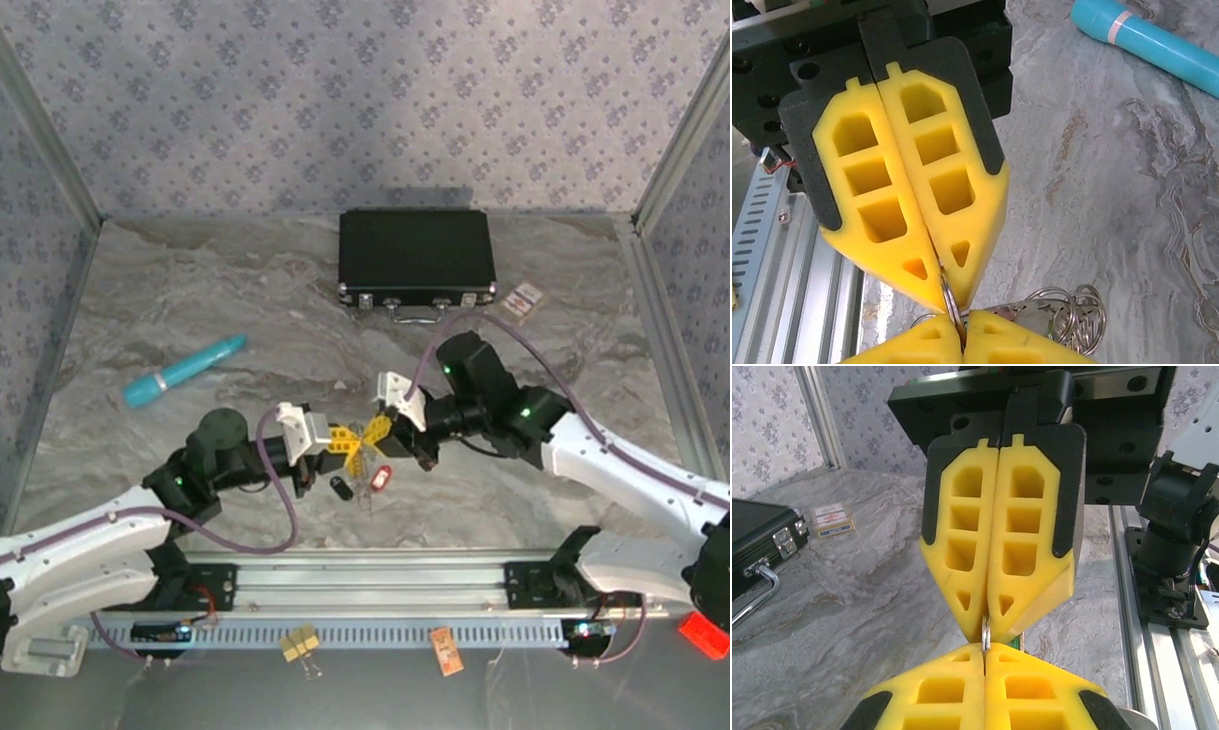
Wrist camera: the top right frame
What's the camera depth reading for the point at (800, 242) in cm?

33.2 cm

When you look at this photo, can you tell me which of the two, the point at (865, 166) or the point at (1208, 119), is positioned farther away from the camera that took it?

the point at (1208, 119)

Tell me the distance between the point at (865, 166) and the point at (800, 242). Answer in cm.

28.2 cm

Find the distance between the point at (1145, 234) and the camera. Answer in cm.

30.3 cm

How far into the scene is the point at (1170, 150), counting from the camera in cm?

35.1 cm

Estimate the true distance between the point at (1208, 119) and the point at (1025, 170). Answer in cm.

19.0 cm

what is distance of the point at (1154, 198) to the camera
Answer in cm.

32.2 cm

